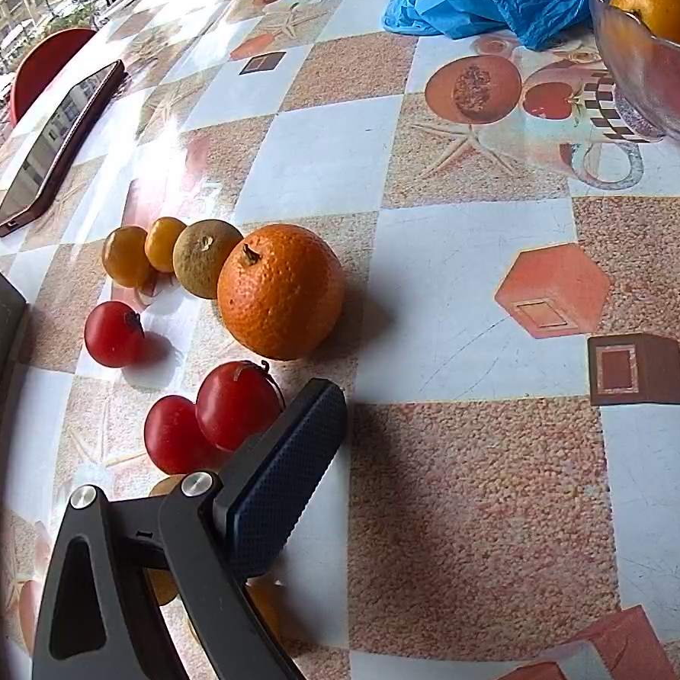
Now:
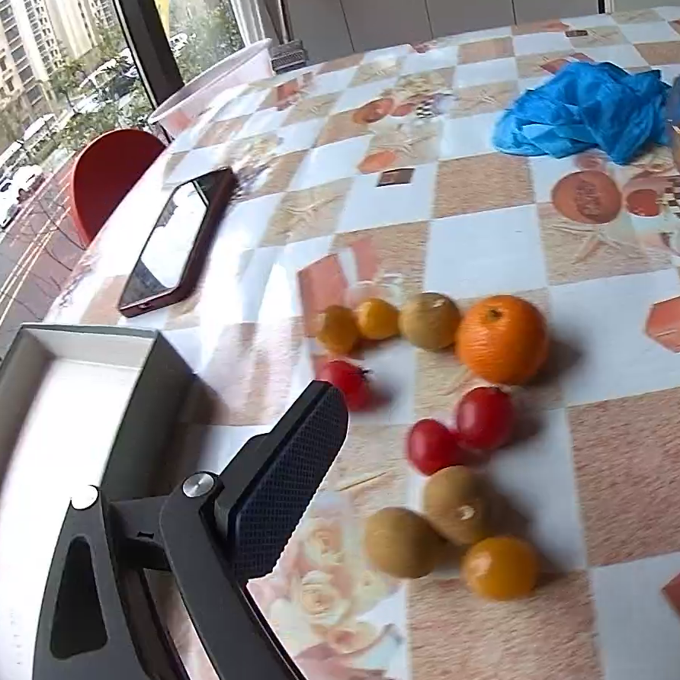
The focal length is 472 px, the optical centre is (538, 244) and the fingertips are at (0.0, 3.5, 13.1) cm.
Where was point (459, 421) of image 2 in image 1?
[199, 407]
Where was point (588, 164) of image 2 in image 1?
[490, 47]
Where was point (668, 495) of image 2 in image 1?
[476, 575]
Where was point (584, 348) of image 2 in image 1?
[402, 310]
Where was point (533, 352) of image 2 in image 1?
[302, 316]
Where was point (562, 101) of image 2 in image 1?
out of view
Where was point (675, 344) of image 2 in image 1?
[539, 325]
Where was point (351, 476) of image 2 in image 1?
[117, 450]
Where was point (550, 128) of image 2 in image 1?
[446, 0]
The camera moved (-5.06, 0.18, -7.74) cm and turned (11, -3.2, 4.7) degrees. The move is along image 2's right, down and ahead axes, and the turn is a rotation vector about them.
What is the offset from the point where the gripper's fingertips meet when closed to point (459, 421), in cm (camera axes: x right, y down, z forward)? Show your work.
Match in image 1: (199, 407)
Lens distortion: too large to triangulate
Depth by eye: about 16.6 cm
Right of the camera: about -3.0 cm
Down from the camera: about 6.6 cm
Offset = (right, down, depth) - fingertips = (-3.0, 6.6, 16.6) - (0.0, 3.5, 13.1) = (-3.0, 3.1, 3.5) cm
If I closed now, would that point be between the fingertips? no
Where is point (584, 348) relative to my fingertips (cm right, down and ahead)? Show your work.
Match in image 1: (402, 310)
Lens distortion: small
Without the rotation = (402, 310) rotated by (-11, 3.2, -4.7) degrees = (434, 415)
Shift in x = 434 - 584 = -150 px
Pixels from centre = 434 - 538 = -104 px
Depth = (focal length * move right - pixels from centre * move ahead) / shift = (472 * (-5.06) - (-104) * (-7.74)) / (-150) = (-2388.32 - 804.96) / (-150) = -3193.28 / (-150) = 21.3 cm
Right of the camera = (x - centre x) * depth / focal length = (584 - 538) * 21.3 / 472 = 2.1 cm
Down from the camera = (y - centre y) * depth / focal length = (348 - 244) * 21.3 / 472 = 4.7 cm
Offset = (right, down, depth) - fingertips = (2.1, 4.7, 21.3) - (0.0, 3.5, 13.1) = (2.1, 1.2, 8.2) cm
If I closed now, would that point be between the fingertips? no
